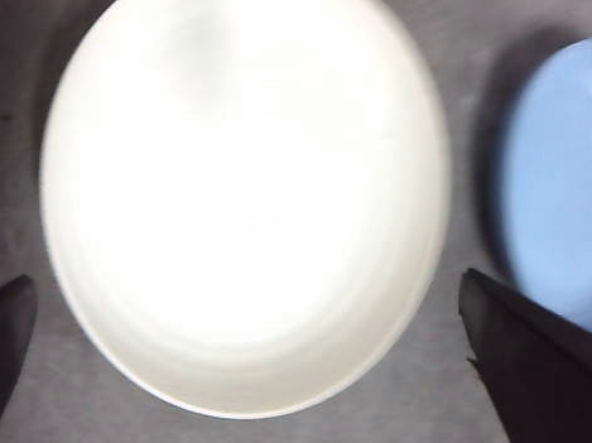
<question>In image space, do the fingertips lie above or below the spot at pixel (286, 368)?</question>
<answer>The fingertips appear above the spot at pixel (286, 368) in the image.</answer>
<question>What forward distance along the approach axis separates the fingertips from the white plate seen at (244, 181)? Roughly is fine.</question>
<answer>I'd say 15 cm.</answer>
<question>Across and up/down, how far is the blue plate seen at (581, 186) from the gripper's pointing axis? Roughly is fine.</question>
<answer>It's 22 cm right and 9 cm down in the gripper's frame.</answer>
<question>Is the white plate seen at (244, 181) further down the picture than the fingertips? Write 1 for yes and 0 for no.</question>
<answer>0.</answer>
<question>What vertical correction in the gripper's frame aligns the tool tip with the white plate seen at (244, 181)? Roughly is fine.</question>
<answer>It's 4 cm down.</answer>
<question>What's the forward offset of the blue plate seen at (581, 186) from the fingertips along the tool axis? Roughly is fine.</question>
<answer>Close to 25 cm.</answer>
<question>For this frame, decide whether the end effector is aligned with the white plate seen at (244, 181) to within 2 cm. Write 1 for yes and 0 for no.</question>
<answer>0</answer>
